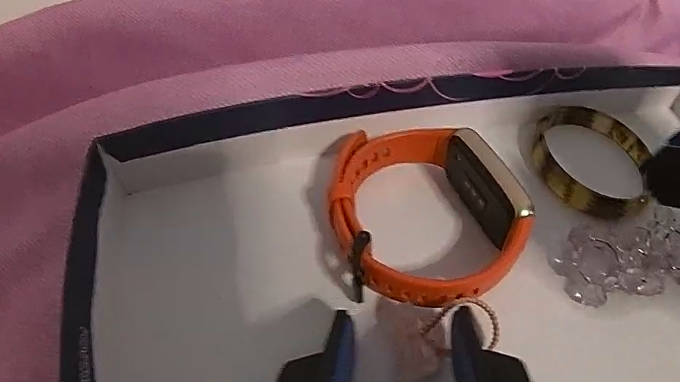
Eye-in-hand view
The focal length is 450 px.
**How wide is the orange watch near x=478, y=177 where the fingers would close on it?
A: 6.3 centimetres B: 3.6 centimetres**
A: 6.3 centimetres

